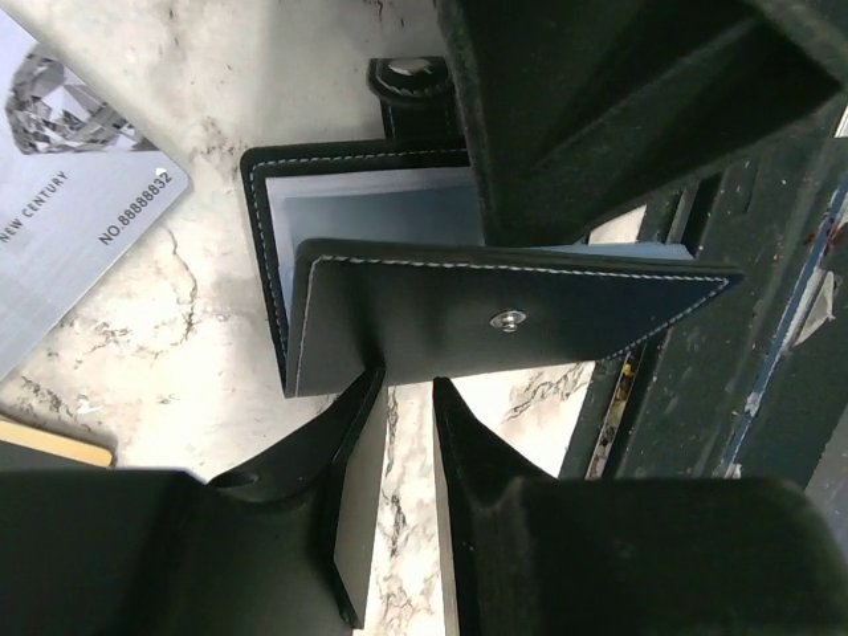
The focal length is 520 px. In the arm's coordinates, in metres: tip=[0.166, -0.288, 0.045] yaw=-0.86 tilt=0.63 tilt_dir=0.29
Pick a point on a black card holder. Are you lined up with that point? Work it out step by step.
Black card holder: at (428, 312)
Going straight down, the gripper lands at: (400, 382)
Offset right in the picture ≈ 0.004 m
Offset up in the picture ≈ 0.026 m
Picture right, in the arm's axes = (cos(yaw), sin(yaw)) = (cos(-0.86), sin(-0.86)) = (0.652, -0.758)
Picture up, in the arm's axes = (-sin(yaw), cos(yaw)) = (0.758, 0.652)
Move = offset right × picture right + offset up × picture up = 0.004 × (0.652, -0.758) + 0.026 × (0.758, 0.652) = (0.022, 0.014) m
New position = tip + move = (0.166, -0.288) + (0.022, 0.014) = (0.188, -0.274) m
Distance to move = √(0.022² + 0.014²) = 0.026 m
Lined up (within 0.02 m)? 0.026 ≥ 0.02, so no
